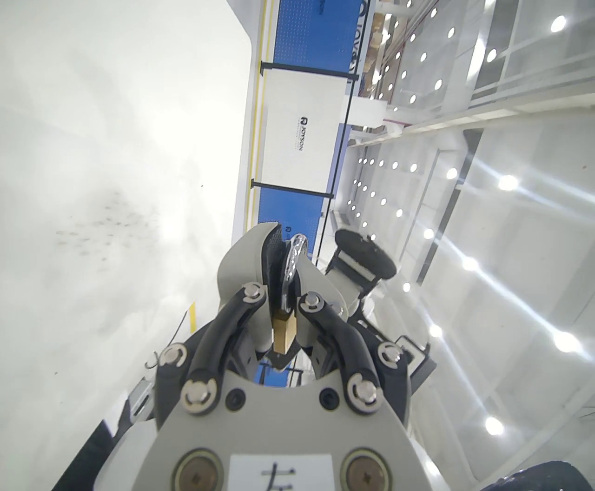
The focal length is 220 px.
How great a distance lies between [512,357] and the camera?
5662 mm

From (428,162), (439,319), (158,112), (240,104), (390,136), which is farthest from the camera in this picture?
(390,136)

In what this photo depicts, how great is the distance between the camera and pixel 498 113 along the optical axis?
6.089m

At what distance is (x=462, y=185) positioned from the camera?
7.764m

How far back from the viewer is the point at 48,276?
0.180m

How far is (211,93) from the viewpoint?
39.1cm

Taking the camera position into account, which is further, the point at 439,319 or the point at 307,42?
the point at 439,319

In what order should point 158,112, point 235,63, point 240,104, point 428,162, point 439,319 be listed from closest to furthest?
point 158,112, point 235,63, point 240,104, point 439,319, point 428,162

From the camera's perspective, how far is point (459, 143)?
25.850 ft

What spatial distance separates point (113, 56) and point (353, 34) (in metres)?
3.262

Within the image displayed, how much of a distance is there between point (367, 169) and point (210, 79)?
11801 mm

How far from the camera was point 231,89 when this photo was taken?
469 mm

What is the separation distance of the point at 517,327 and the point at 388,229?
18.788ft

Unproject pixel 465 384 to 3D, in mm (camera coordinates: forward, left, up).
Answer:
(6682, -5606, -4377)

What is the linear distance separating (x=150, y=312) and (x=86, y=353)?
117 mm

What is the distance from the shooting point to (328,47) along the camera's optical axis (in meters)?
2.482

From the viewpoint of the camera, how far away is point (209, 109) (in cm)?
39.7

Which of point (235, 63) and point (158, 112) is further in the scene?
point (235, 63)

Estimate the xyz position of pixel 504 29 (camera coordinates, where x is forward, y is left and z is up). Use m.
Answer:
(5.498, -6.307, 6.398)

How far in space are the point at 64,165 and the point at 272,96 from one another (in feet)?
10.583

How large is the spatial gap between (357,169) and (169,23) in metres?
11.863

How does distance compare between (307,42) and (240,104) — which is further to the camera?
(307,42)

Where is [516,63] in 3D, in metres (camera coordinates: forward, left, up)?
(5.357, -6.338, 5.116)
